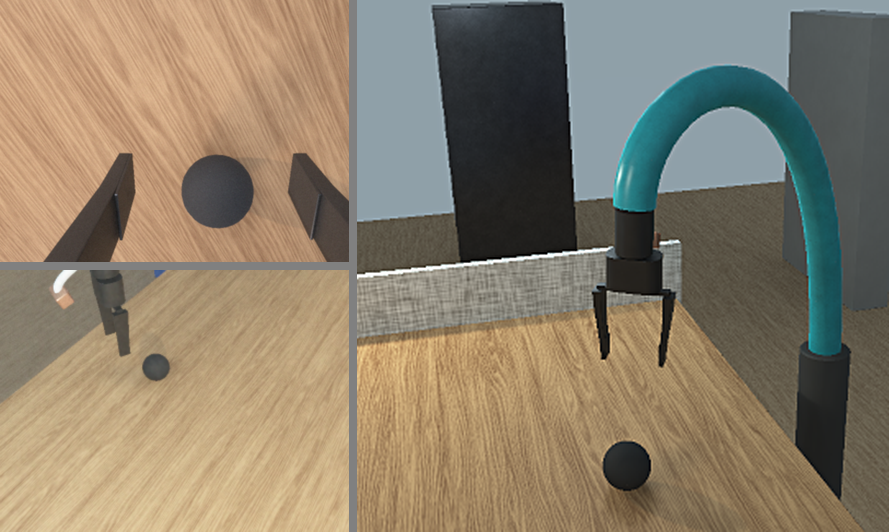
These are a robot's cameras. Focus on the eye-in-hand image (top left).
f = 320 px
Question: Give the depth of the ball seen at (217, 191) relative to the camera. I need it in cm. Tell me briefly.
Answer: Relative to the camera, the ball seen at (217, 191) sits at a depth of 26.5 centimeters.

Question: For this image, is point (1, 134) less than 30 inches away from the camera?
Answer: yes

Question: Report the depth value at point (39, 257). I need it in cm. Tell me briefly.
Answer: Looking through the camera, point (39, 257) is about 39.4 centimeters away.

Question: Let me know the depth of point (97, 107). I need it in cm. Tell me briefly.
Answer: The distance between the lens and point (97, 107) is 31.3 centimeters.

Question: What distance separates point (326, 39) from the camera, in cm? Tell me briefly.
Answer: The camera is separated from point (326, 39) by 26.9 centimeters.

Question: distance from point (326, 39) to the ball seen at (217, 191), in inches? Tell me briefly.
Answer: Straight-line distance, point (326, 39) to the ball seen at (217, 191): 6.3 inches.

